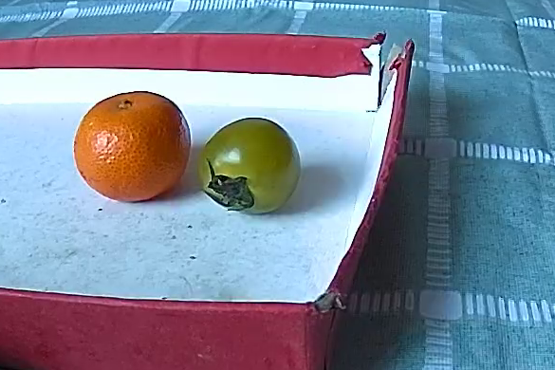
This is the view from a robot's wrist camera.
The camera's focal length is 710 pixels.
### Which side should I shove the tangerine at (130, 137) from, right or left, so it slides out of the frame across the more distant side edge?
Left

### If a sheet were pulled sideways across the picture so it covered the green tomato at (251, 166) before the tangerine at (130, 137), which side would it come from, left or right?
Right

